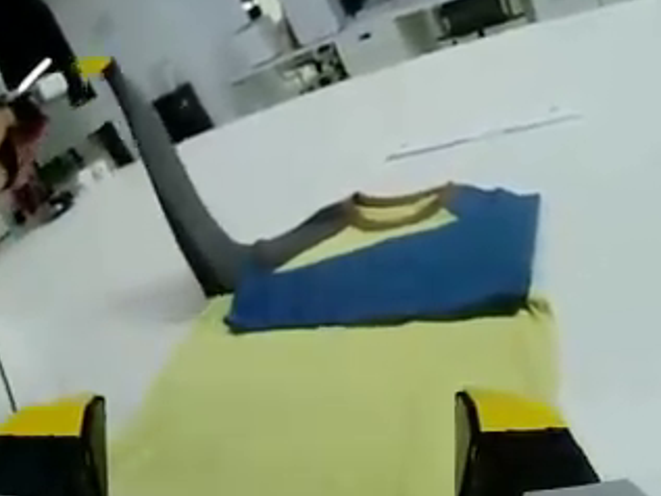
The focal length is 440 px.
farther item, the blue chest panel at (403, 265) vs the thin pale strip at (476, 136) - The thin pale strip.
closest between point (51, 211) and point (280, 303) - Point (280, 303).
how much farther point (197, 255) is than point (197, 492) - 207 millimetres.
